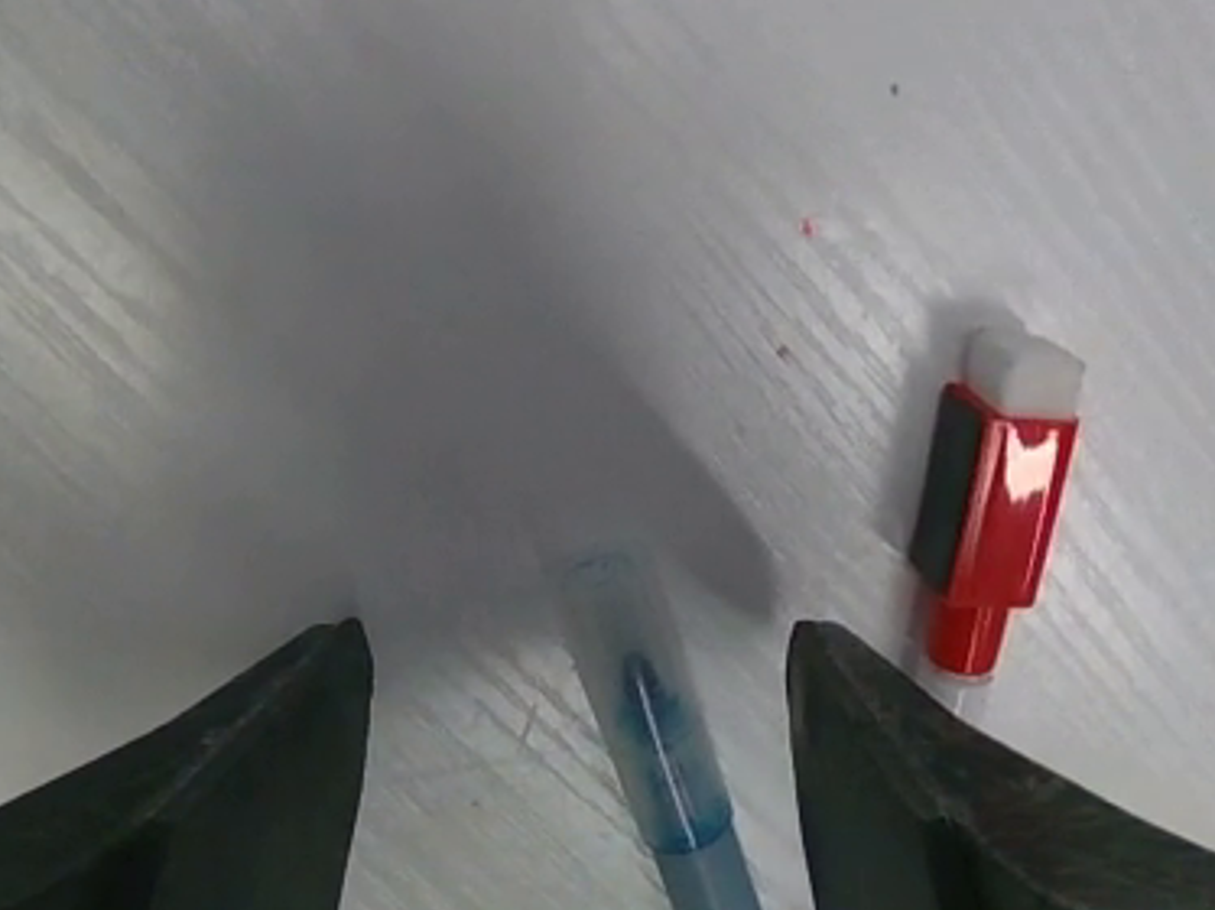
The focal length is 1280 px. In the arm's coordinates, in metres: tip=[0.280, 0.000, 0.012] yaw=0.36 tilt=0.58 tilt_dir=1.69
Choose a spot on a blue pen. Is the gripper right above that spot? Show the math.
Blue pen: at (622, 635)
Going straight down, the gripper lands at: (573, 637)
Offset right in the picture ≈ 0.006 m
Offset up in the picture ≈ 0.000 m
Picture right, in the arm's axes = (cos(yaw), sin(yaw)) = (cos(0.36), sin(0.36)) = (0.936, 0.352)
Picture up, in the arm's axes = (-sin(yaw), cos(yaw)) = (-0.352, 0.936)
Move = offset right × picture right + offset up × picture up = 0.006 × (0.936, 0.352) + 0.000 × (-0.352, 0.936) = (0.006, 0.002) m
New position = tip + move = (0.280, 0.000) + (0.006, 0.002) = (0.286, 0.002) m
Length of the move = √(0.006² + 0.002²) = 0.006 m
Lined up (within 0.02 m)? 0.006 < 0.02, so yes
